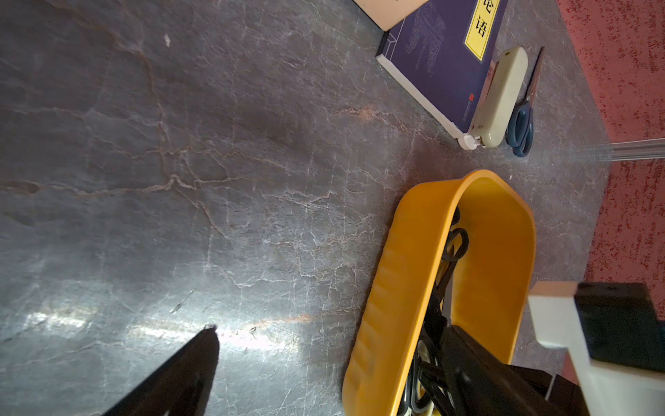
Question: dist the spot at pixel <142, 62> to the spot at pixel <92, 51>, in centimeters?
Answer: 2.0 centimeters

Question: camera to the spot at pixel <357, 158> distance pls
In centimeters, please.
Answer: 20.4 centimeters

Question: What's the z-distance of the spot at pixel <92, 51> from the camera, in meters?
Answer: 0.117 meters

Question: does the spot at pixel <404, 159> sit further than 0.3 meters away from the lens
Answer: no

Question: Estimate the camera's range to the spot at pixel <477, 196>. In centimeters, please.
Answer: 23.9 centimeters

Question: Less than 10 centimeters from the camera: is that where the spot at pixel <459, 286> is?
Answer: no

